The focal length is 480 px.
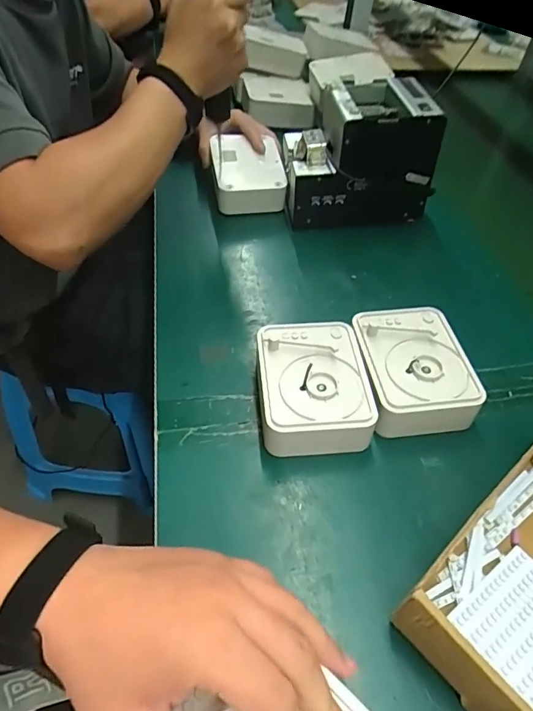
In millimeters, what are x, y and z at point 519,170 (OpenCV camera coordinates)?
(668, -488, 1266)

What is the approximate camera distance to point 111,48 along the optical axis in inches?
30.68

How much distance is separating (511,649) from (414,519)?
104 mm

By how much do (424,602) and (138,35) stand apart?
112.5cm

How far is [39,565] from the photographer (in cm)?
25.9

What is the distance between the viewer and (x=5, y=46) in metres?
0.587

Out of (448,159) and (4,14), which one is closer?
(4,14)

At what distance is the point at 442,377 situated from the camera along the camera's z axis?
1.424 feet

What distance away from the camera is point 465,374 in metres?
0.435

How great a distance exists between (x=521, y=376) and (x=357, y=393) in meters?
0.194

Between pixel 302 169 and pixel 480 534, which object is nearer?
pixel 480 534

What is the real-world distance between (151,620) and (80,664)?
4.1 centimetres

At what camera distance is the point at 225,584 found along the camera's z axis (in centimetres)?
26.1

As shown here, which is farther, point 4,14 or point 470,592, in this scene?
point 4,14

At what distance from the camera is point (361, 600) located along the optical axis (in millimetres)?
351

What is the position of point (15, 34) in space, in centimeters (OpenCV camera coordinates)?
(-30.6, -39.0, 58.3)

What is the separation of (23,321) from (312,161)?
445 millimetres

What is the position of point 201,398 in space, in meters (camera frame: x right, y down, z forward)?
(-0.064, 0.042, 0.469)

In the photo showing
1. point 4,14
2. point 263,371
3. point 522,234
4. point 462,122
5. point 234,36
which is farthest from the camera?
point 522,234

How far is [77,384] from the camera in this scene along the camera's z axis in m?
0.785

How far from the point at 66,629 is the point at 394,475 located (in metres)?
0.280

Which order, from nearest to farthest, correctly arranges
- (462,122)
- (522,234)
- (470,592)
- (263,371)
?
(470,592) → (263,371) → (462,122) → (522,234)

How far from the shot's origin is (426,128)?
0.561m
